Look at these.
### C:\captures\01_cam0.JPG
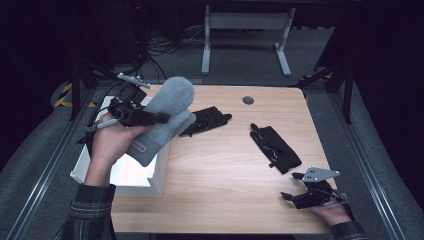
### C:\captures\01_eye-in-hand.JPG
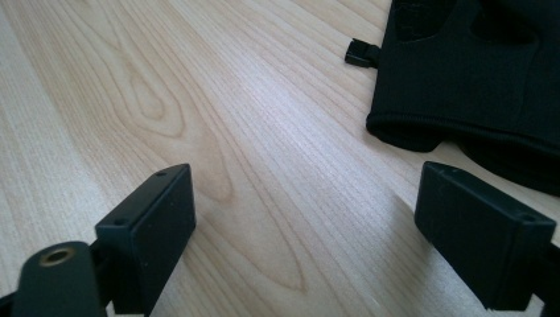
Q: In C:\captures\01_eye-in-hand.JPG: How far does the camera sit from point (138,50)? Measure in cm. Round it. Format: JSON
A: {"estimate_cm": 14}
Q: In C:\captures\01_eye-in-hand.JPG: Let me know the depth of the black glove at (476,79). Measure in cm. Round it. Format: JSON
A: {"estimate_cm": 11}
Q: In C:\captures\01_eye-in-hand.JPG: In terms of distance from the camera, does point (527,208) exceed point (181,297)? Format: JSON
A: {"estimate": false}
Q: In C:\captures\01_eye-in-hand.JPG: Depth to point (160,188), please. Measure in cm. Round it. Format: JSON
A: {"estimate_cm": 7}
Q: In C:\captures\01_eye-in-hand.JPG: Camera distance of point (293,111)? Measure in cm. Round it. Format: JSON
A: {"estimate_cm": 13}
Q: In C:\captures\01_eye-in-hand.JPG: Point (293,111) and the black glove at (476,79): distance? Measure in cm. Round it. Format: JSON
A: {"estimate_cm": 7}
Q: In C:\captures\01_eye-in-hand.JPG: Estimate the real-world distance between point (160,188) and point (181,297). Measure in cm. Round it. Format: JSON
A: {"estimate_cm": 4}
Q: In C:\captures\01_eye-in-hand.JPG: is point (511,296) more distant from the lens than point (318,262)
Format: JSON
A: {"estimate": false}
